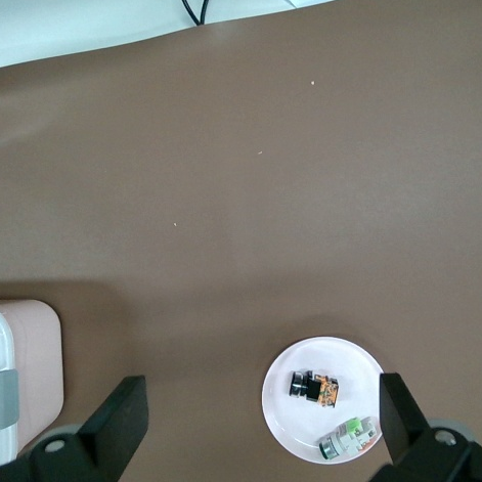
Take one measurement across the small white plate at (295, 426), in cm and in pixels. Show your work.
True span ~ 17.9 cm
Edges: (321, 463), (323, 337)
Span in pixels = sqrt((323 - 321)**2 + (463 - 337)**2) = 126 px
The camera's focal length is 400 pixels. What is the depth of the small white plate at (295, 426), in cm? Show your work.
Depth = focal length * true span / span in pixels = 400 * 17.9 / 126 = 56.8 cm
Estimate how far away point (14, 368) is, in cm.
47.1
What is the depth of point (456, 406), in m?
0.568
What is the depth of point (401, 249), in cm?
57.3
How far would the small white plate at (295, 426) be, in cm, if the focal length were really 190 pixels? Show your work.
Depth = focal length * true span / span in pixels = 190 * 17.9 / 126 = 27.0 cm
